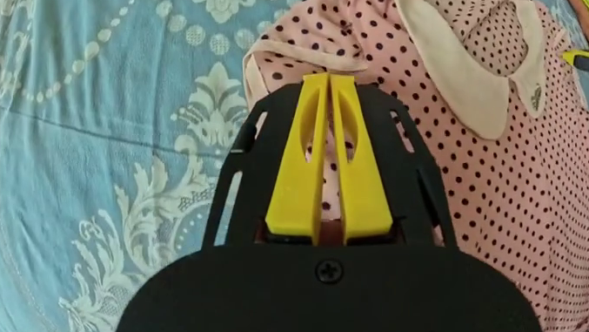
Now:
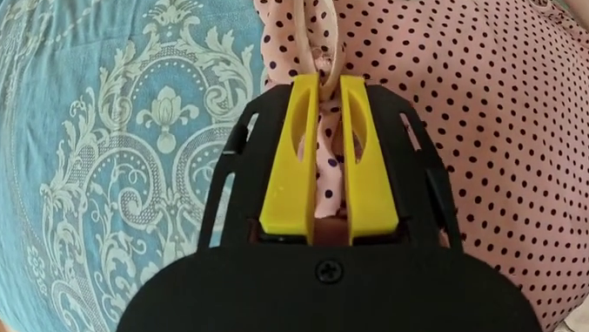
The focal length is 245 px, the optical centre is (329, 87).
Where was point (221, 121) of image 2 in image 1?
hidden
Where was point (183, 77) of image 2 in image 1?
hidden
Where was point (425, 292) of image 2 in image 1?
on the gripper
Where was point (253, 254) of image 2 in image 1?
on the gripper
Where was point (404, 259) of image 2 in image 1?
on the gripper
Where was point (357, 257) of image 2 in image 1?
on the gripper
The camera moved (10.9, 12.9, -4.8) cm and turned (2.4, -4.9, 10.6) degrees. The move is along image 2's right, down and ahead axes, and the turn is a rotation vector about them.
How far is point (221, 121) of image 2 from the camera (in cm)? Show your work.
Same point in image 1: hidden, so can't triangulate
Estimated depth: about 18.7 cm
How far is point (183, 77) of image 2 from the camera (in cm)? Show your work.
Same point in image 1: hidden, so can't triangulate
Estimated depth: about 19.9 cm
